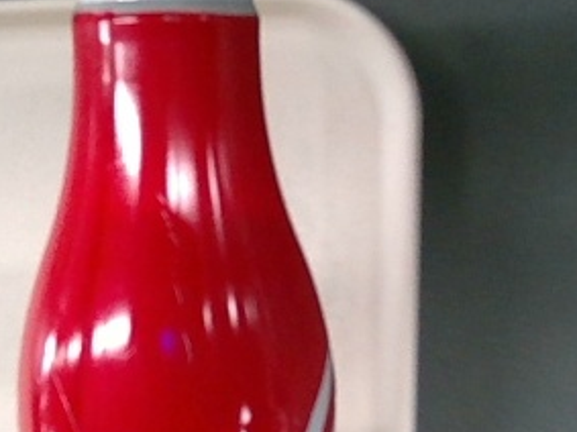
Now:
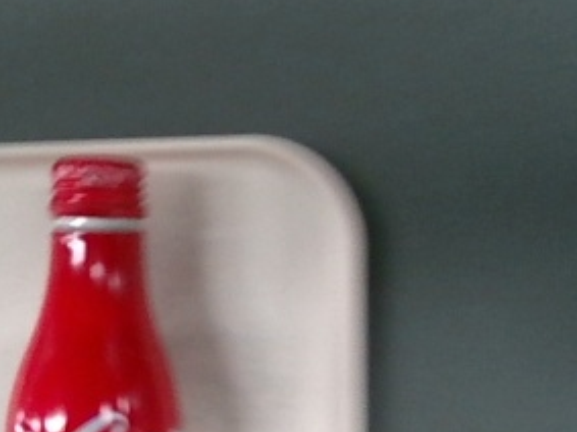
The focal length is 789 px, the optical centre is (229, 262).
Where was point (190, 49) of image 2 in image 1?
out of view
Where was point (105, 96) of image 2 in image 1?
out of view
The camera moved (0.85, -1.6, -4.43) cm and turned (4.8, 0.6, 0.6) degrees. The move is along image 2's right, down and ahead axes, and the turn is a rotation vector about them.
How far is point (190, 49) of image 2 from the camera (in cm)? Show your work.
In image 1: out of view, so can't triangulate
Estimated depth ≈ 27.0 cm
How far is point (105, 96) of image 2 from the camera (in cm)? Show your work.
In image 1: out of view, so can't triangulate
Estimated depth ≈ 27.5 cm
